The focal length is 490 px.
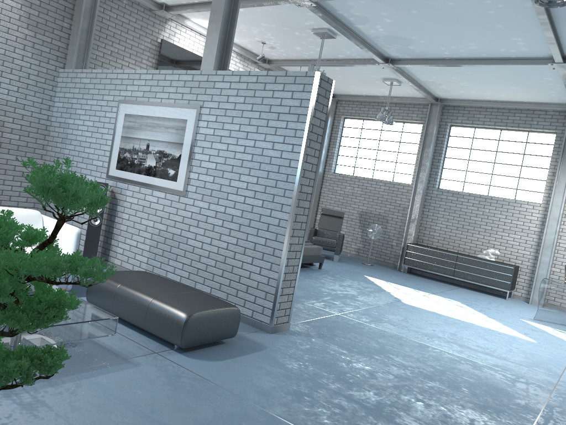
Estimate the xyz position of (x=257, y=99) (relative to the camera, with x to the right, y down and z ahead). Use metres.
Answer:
(-0.25, -1.14, 4.94)

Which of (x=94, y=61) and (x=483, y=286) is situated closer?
(x=94, y=61)

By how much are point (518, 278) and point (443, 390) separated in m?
7.07

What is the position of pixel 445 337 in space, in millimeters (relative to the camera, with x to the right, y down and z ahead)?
(1918, 1469, 5777)

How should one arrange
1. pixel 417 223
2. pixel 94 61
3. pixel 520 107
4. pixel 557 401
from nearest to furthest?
1. pixel 557 401
2. pixel 94 61
3. pixel 520 107
4. pixel 417 223

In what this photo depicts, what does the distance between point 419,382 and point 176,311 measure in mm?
2074

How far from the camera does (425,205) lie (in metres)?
11.3

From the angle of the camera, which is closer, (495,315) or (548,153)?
(495,315)

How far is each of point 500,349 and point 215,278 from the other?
3.39m

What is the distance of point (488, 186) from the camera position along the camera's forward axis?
35.2ft

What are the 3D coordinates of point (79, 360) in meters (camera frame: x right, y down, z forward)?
(-1.36, 0.99, 3.29)

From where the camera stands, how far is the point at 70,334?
3.23 meters

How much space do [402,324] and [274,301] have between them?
2146mm

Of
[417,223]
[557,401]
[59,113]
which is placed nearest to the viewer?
[557,401]

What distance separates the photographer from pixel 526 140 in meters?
10.3

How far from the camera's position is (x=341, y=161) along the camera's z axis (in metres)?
12.9

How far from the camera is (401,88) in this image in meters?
10.8

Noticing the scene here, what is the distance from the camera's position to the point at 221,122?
5.21m

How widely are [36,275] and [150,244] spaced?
4.64m

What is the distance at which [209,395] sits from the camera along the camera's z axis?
312 centimetres

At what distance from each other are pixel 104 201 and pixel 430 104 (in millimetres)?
10733

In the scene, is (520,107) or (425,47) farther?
(520,107)

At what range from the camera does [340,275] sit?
8.94m
